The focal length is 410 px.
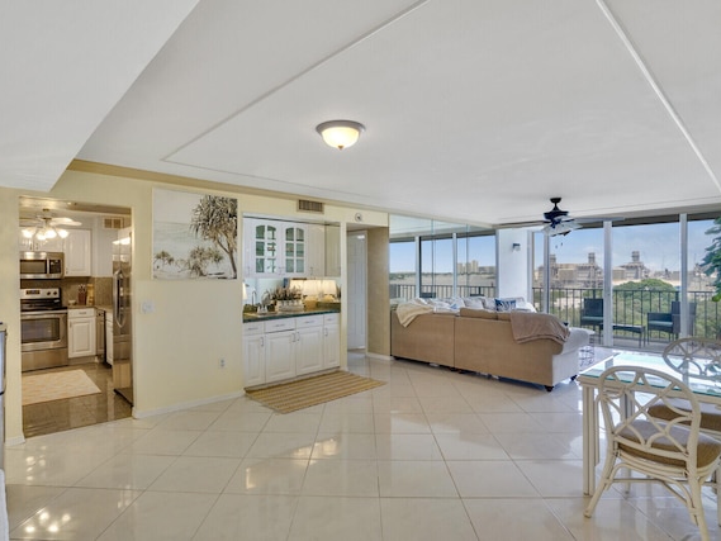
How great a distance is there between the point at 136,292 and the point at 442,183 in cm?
339

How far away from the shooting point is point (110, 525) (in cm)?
224

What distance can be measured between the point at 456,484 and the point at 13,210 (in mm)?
3904

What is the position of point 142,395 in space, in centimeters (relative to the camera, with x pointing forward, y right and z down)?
(386, -207, 119)

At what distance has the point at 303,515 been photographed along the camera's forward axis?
236cm

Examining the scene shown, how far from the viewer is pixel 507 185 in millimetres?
4884

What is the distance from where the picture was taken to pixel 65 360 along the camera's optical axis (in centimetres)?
589

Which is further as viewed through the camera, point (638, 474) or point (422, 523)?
point (638, 474)

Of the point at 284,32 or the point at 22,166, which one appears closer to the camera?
the point at 284,32

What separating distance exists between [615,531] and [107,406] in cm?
447

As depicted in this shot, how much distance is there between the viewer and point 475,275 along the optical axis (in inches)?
322

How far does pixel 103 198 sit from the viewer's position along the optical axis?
3598 mm

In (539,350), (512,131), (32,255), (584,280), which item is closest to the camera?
(512,131)

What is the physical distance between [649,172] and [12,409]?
6185 millimetres

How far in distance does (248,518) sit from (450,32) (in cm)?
267

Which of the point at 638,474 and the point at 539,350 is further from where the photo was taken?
the point at 539,350

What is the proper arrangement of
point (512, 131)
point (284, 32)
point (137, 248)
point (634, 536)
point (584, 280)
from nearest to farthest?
point (284, 32)
point (634, 536)
point (512, 131)
point (137, 248)
point (584, 280)

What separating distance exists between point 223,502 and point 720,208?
7445 millimetres

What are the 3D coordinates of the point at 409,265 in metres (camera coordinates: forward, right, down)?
(6.86, 0.81, -0.08)

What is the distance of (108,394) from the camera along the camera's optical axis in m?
4.62

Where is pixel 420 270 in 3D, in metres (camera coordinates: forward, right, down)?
(7.04, 1.01, 0.00)

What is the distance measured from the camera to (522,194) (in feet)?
17.9

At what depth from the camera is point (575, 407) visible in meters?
4.28
